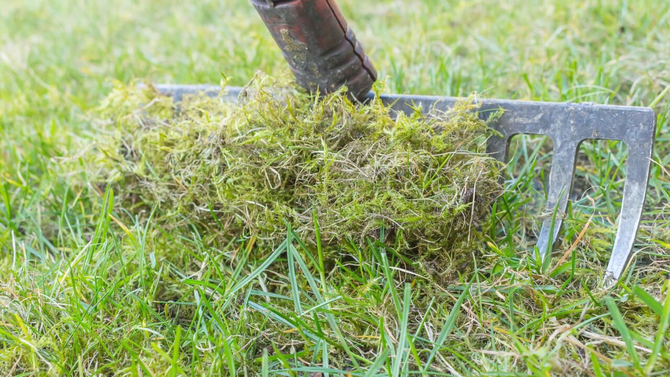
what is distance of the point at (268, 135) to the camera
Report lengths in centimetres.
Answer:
30.9
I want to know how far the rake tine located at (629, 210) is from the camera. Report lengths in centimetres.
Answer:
29.3
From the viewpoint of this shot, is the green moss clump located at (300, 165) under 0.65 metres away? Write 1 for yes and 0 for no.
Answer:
1
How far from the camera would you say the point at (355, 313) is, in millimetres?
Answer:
273
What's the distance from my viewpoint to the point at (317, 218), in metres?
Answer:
0.298
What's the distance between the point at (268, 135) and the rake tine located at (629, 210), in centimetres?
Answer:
18.1
